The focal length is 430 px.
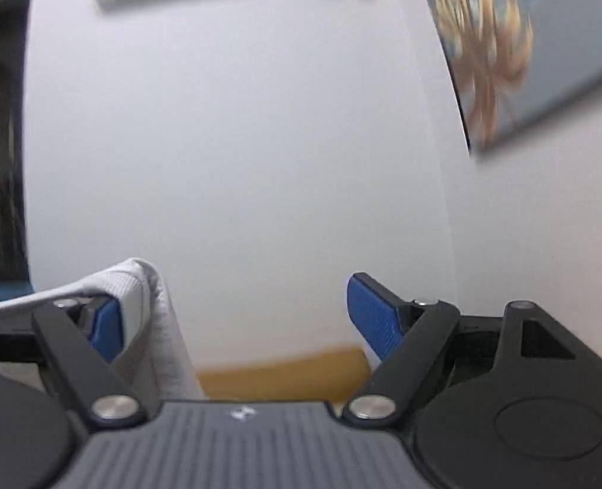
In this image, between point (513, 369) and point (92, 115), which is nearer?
point (513, 369)

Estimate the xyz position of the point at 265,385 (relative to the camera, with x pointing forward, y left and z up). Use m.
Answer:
(1.295, 0.098, -0.437)

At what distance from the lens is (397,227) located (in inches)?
57.80

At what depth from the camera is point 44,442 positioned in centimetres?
4.6

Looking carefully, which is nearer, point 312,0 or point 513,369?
point 513,369

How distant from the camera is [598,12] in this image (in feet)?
1.81

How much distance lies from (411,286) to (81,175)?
1.23m

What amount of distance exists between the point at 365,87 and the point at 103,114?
95.0 cm

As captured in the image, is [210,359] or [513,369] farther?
[210,359]

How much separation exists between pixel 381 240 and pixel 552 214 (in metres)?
0.65

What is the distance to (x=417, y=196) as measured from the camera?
147.0cm

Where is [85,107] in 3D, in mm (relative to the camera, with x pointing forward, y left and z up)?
(1407, 785, 489)

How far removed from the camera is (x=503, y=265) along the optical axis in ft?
3.93

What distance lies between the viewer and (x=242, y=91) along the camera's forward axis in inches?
56.43

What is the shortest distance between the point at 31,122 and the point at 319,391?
1.42m

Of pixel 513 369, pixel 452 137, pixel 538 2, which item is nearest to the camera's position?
pixel 513 369

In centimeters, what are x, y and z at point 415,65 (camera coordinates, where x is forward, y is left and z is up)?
(146.1, -43.2, 63.0)

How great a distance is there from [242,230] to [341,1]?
919 mm

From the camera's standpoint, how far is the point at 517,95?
90.9 centimetres

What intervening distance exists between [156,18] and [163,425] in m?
1.68

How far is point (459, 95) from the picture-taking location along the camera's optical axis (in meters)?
1.21

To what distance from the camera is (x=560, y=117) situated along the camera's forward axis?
2.625 feet

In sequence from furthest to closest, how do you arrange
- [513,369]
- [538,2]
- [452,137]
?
[452,137] → [538,2] → [513,369]
